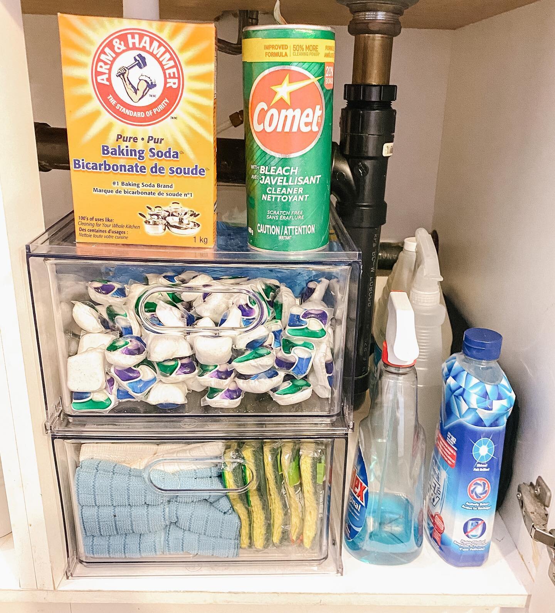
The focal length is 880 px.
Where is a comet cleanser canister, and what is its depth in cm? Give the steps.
Position in the image: (288, 134)
Edge pixels: (288, 26), (288, 250)
Size in the image = 250 - 26 = 224 px
Physical size ≈ 19.0 cm
Depth = focal length × physical size / size in the image = 880 × 19.0 / 224 = 74.6 cm
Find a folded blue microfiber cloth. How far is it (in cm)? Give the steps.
Position in the image: (153, 512)
Edge pixels: (77, 502), (240, 524)
Size in the image = √((240 - 77)² + (524 - 502)²) = 164 px
Physical size ≈ 15.5 cm
Depth = focal length × physical size / size in the image = 880 × 15.5 / 164 = 83.2 cm
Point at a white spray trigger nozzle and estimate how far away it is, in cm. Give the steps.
Position in the image: (426, 271)
Edge pixels: (423, 228), (426, 304)
Size in the image = √((426 - 423)² + (304 - 228)²) = 76 px
Physical size ≈ 7.9 cm
Depth = focal length × physical size / size in the image = 880 × 7.9 / 76 = 91.5 cm
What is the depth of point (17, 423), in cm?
76.7
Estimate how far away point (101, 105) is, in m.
0.734
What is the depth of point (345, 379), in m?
0.841
